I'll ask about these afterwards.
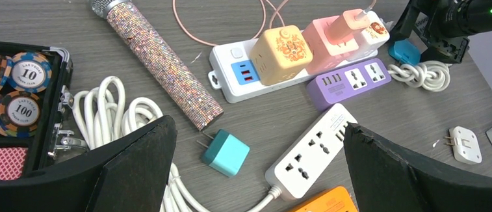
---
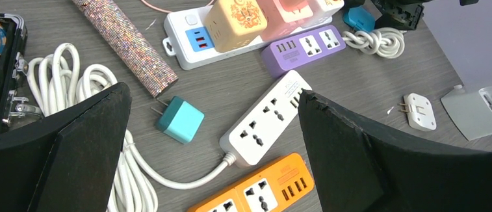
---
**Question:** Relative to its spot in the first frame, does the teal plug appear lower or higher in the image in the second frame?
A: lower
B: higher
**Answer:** B: higher

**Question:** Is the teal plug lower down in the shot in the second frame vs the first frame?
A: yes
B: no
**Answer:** B: no

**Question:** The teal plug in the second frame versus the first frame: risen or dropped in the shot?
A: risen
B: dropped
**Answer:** A: risen

